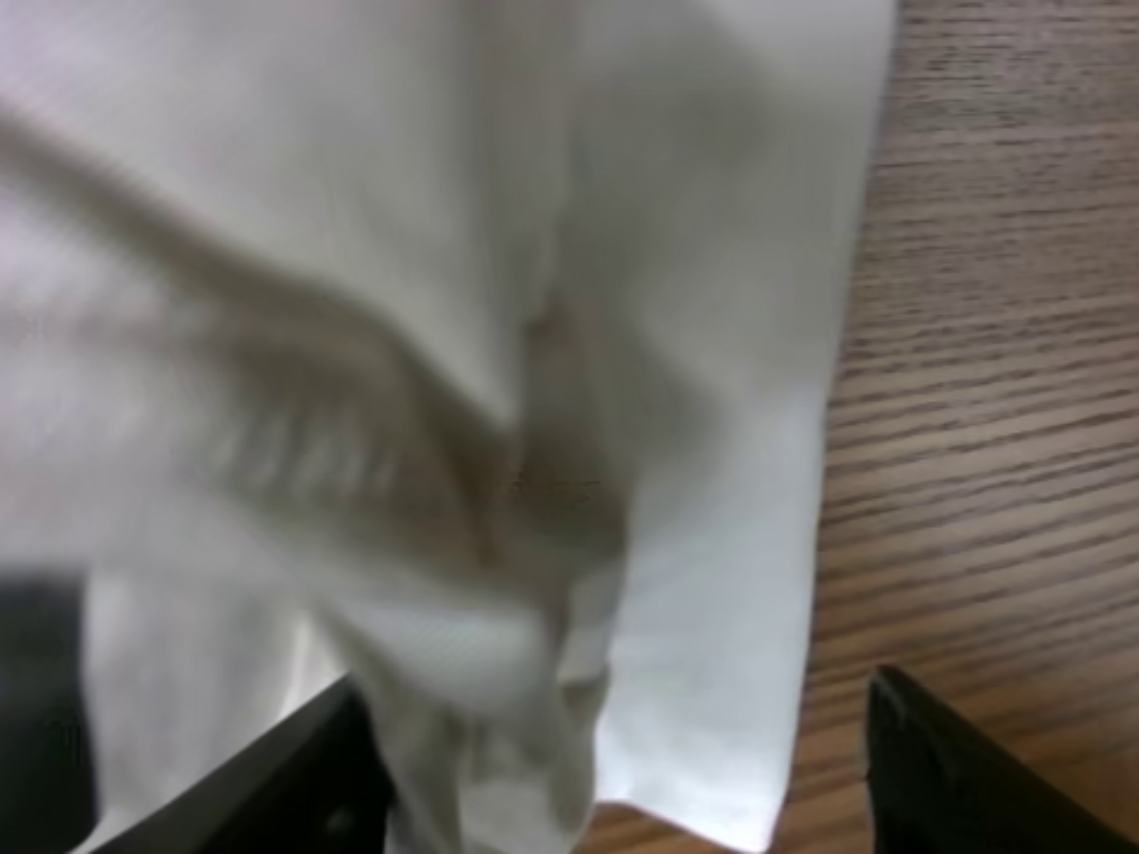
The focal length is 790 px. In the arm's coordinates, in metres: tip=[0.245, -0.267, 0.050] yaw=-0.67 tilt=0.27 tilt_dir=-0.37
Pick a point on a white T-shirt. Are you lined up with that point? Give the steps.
White T-shirt: at (342, 354)
Spot straight below the gripper: (552, 500)
Gap right in the image ≈ -0.033 m
Gap up in the image ≈ 0.031 m
Image right, in the arm's axes = (cos(yaw), sin(yaw)) = (cos(-0.67), sin(-0.67)) = (0.784, -0.621)
Image up, in the arm's axes = (-sin(yaw), cos(yaw)) = (0.621, 0.784)
Move = gap right × image right + gap up × image up = -0.033 × (0.784, -0.621) + 0.031 × (0.621, 0.784) = (-0.007, 0.045) m
Goal = tip + move = (0.245, -0.267) + (-0.007, 0.045) = (0.238, -0.222) m
Distance to move = √((-0.007)² + 0.045²) = 0.046 m
Lined up (within 0.02 m)? 0.046 ≥ 0.02, so no
